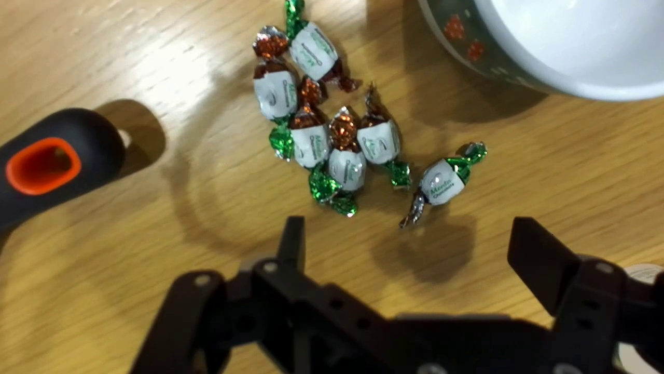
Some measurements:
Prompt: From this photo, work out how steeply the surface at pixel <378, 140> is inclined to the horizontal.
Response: Roughly 13 deg.

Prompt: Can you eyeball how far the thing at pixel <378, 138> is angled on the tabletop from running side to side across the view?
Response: Roughly 63 deg.

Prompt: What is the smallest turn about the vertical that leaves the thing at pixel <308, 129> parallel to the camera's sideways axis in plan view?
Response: Roughly 79 deg.

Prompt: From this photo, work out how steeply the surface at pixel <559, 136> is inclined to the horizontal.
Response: Roughly 0 deg.

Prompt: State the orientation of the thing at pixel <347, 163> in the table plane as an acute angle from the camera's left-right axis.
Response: Roughly 89 deg.

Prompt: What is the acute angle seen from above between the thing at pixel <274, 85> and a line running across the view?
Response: Roughly 80 deg.

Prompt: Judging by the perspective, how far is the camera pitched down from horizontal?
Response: Roughly 71 deg.

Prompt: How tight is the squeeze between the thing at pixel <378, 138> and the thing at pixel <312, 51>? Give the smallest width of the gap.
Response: Roughly 25mm.

